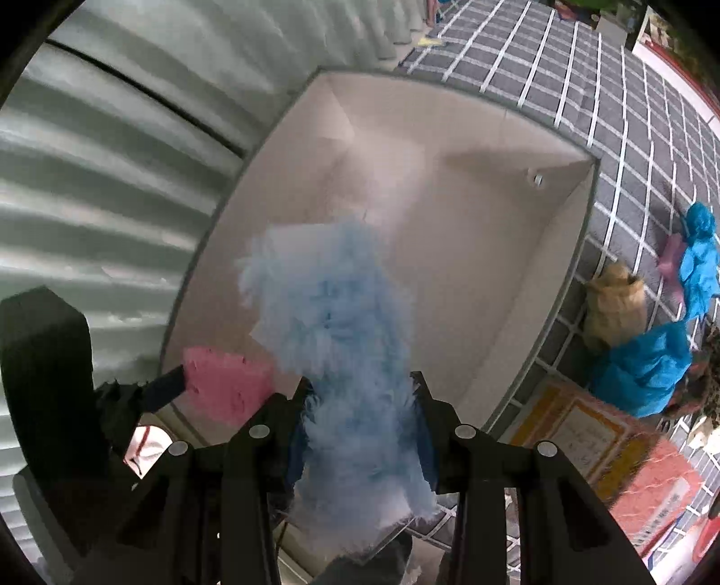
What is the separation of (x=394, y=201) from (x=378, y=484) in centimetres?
19.5

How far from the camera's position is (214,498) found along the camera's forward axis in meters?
0.060

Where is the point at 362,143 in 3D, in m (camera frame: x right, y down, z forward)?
(0.000, -0.150, 0.221)

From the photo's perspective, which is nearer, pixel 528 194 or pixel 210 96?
pixel 528 194

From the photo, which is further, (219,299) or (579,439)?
(219,299)

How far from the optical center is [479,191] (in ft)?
0.631

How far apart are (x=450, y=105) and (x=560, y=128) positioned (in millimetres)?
147

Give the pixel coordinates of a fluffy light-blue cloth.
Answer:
(333, 315)

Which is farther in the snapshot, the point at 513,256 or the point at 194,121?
the point at 194,121

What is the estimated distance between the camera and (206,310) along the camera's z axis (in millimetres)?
198

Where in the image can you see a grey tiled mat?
[621, 135]

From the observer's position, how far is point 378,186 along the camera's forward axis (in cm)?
21.5

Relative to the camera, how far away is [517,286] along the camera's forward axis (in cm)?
18.2

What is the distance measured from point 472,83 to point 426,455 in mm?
319

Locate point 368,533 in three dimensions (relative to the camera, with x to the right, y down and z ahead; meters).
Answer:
(0.003, 0.101, 0.094)

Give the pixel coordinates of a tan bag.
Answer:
(614, 302)

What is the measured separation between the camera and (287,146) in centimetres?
18.7

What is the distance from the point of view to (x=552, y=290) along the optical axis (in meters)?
0.103

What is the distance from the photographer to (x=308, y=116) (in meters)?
0.184

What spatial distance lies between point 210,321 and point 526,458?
0.755 ft

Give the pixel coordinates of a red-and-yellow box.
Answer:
(607, 446)
